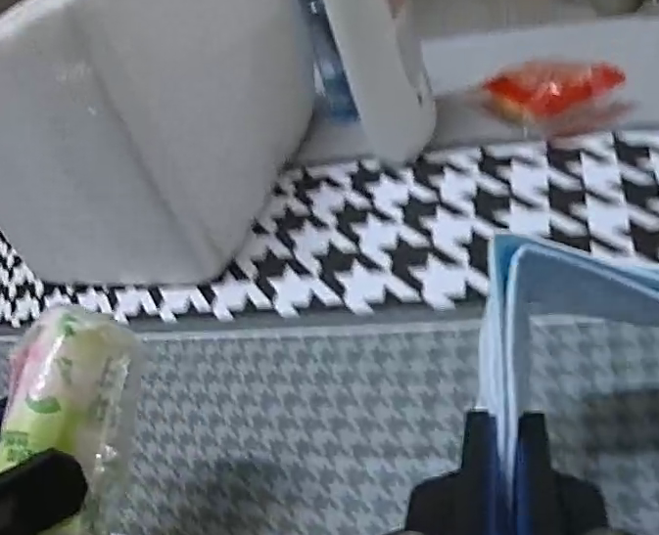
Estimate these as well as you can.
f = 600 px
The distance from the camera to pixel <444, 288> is 24.8 centimeters.
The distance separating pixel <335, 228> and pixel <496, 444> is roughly 21.0 centimeters.
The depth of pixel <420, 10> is 270.3 centimeters.
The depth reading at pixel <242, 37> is 31.3 centimeters.
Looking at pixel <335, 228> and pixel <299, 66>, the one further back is pixel <299, 66>.
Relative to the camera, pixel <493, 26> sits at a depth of 229.8 centimeters.
